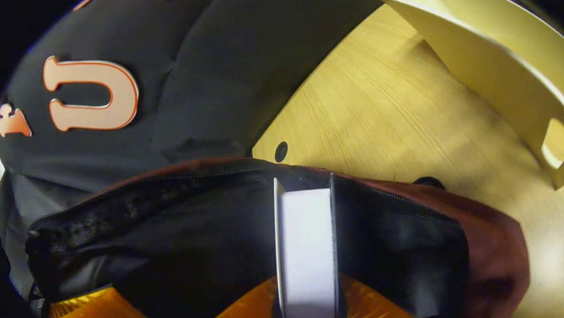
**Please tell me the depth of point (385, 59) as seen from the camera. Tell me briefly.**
30.6 cm, roughly.

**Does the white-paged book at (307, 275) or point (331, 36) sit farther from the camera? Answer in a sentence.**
Point (331, 36) is farther.

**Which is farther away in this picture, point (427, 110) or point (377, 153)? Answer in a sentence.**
It would be point (377, 153).

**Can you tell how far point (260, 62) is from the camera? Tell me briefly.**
42.2 cm from the camera.

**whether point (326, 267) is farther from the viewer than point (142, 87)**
No

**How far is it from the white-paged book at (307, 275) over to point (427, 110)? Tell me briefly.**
approx 26.3 cm

